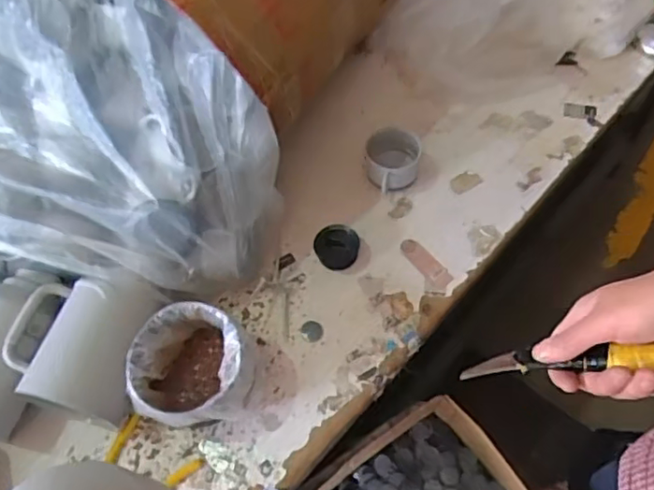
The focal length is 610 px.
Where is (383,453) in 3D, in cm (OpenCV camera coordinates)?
(9.8, 36.6, 106.1)

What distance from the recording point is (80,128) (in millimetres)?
808

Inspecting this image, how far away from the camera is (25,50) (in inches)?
31.81

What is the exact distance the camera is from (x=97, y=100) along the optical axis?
2.586 feet

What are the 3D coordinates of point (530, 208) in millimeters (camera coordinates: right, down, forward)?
(323, -57, 958)

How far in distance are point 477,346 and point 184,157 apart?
3.113ft

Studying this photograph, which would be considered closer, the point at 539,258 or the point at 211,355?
the point at 211,355

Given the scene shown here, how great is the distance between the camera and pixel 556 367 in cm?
46.7

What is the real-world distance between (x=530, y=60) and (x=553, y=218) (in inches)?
23.68

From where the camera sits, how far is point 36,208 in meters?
0.803

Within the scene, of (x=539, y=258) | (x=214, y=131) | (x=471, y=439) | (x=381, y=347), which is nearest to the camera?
(x=214, y=131)

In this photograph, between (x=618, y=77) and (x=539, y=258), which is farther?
(x=539, y=258)

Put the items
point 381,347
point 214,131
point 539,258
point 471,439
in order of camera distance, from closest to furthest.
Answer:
point 214,131
point 381,347
point 471,439
point 539,258

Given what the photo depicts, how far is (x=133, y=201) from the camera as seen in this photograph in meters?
0.777

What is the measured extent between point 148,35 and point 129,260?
29.1cm

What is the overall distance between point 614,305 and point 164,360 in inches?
22.73

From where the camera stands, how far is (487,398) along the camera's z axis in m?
1.349

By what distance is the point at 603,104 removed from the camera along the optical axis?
106.4 centimetres

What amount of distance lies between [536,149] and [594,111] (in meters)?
0.139

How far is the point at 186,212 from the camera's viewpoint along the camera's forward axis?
2.605 feet

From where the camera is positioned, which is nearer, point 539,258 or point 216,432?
point 216,432

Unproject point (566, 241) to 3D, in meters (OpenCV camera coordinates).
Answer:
(0.635, -0.009, 1.596)

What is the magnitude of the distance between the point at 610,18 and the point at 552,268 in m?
0.678
